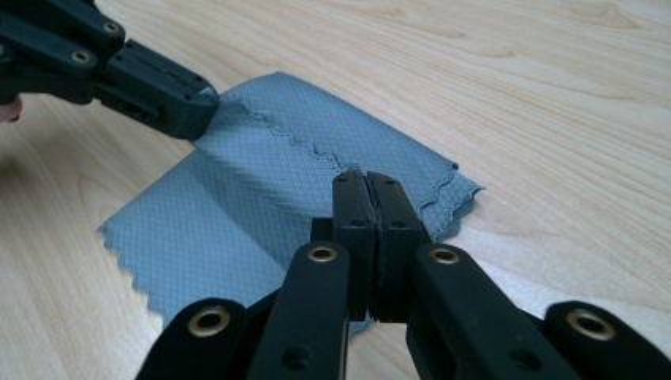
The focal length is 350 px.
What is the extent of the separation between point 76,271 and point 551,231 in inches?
8.52

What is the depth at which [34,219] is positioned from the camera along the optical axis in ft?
0.60

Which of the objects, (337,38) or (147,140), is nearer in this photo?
(147,140)

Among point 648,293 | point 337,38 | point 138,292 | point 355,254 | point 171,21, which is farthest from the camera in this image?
point 171,21

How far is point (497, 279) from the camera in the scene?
13.8cm

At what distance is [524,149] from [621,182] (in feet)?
0.14

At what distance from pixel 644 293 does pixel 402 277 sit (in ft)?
0.38

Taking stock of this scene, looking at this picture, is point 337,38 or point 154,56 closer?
point 154,56

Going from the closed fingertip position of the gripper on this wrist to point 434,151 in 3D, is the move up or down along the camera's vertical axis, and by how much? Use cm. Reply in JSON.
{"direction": "up", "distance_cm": 2.4}

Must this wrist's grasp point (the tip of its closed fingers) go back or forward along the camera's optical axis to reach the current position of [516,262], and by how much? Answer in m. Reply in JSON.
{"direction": "forward", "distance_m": 0.028}

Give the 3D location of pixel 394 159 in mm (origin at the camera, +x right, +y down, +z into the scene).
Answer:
(25, -13, 145)

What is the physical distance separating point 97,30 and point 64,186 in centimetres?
10.4

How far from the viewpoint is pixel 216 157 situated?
0.493ft

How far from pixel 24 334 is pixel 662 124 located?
0.31 m

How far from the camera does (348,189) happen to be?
0.09 m

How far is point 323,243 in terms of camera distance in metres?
0.07

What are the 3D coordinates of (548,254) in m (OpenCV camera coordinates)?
(0.088, 0.027, 0.141)

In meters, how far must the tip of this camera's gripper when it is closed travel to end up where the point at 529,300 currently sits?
0.08

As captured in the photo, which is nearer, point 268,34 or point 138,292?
point 138,292

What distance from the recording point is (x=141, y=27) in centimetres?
27.2

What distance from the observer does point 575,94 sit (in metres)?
0.18

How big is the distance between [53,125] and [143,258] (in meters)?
0.13

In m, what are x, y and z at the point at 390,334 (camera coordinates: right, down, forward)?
(0.021, 0.056, 0.132)

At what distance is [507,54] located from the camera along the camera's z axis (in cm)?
20.7

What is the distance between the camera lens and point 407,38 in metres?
0.23

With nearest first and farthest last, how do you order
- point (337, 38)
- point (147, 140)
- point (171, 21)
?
point (147, 140)
point (337, 38)
point (171, 21)

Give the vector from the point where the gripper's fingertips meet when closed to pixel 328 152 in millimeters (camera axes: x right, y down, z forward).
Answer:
(-12, -22, 33)
